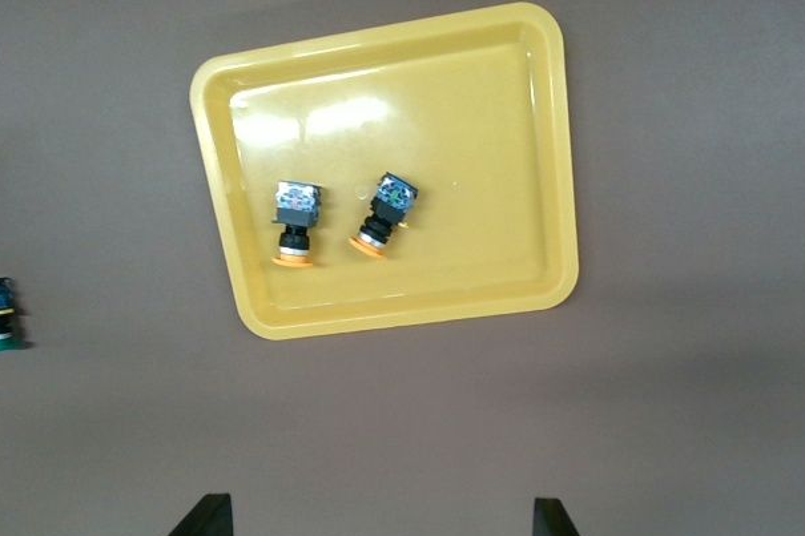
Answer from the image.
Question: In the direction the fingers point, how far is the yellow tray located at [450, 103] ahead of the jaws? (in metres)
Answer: 0.342 metres.

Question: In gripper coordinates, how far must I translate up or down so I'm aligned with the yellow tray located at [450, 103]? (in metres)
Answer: 0.225 metres up.

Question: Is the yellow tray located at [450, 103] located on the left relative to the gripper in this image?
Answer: No.

